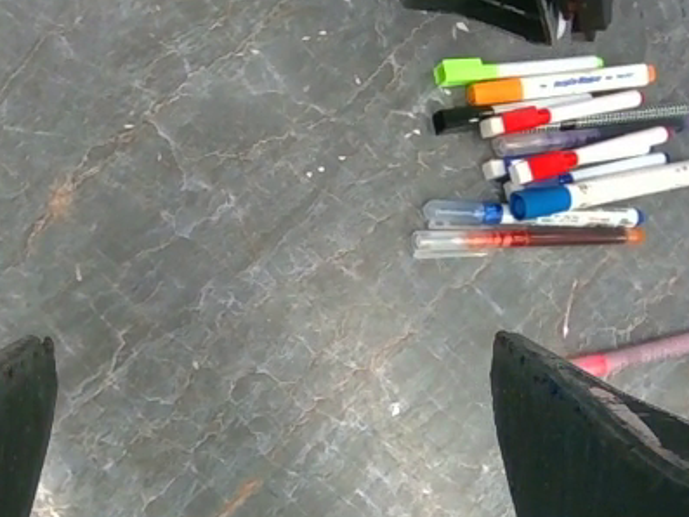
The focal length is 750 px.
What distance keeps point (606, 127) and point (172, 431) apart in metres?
0.300

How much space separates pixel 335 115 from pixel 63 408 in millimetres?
205

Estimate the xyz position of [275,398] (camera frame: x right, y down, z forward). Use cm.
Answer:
(-3.6, 7.0, 37.4)

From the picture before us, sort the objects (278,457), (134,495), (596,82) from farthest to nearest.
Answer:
(596,82) → (278,457) → (134,495)

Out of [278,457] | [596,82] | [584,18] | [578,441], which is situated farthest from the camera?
[596,82]

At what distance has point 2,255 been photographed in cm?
34.3

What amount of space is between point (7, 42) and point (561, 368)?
0.334 m

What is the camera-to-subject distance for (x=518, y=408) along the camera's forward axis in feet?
0.436

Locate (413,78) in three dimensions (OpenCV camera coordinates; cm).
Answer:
(3.8, -10.1, 42.5)

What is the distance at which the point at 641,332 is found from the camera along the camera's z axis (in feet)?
1.466

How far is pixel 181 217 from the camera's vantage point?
1.222 ft

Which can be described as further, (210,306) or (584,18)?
(210,306)

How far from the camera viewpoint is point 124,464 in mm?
347

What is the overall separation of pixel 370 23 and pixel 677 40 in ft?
0.672

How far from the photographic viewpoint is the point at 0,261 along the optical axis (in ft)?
1.124

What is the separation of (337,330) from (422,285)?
5.4cm

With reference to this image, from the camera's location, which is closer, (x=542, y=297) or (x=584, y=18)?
(x=584, y=18)

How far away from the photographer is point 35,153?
0.354 meters

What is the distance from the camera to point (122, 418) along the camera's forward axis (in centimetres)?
35.0

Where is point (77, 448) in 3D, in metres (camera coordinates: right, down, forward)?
(-0.125, 0.089, 0.342)

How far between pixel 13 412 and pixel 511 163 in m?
0.342

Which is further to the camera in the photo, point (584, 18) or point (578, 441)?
point (584, 18)

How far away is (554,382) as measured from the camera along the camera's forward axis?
118 millimetres
